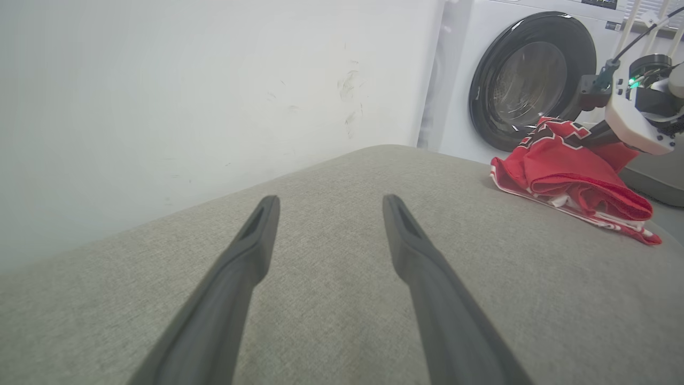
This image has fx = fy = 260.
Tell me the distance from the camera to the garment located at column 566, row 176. 31.4 cm
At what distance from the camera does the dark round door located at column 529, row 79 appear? 95.4 cm
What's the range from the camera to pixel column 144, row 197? 39.8 cm
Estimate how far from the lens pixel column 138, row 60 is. 34.7 cm
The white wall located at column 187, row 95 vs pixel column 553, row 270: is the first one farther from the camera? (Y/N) Y
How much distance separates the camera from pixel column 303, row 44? 54.7 cm
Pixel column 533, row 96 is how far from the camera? 97.1 cm
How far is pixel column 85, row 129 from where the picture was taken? 32.3 cm
